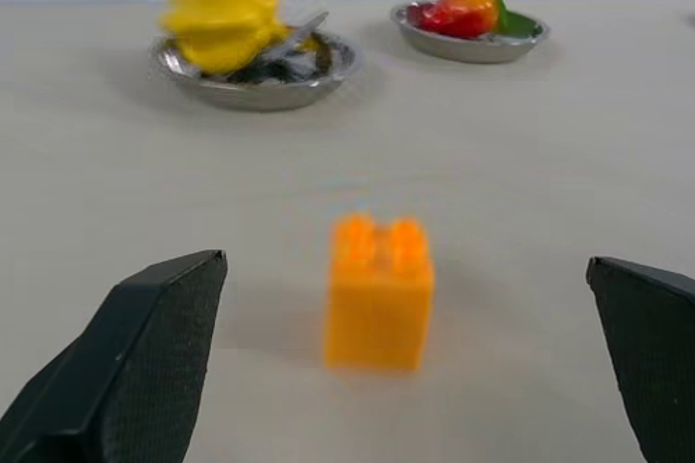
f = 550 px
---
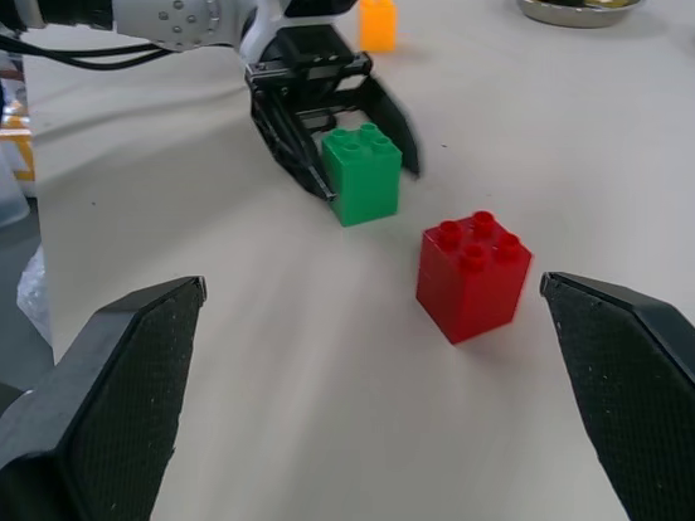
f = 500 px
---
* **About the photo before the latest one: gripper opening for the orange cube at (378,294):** 0.034 meters
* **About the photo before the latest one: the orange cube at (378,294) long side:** 0.052 meters
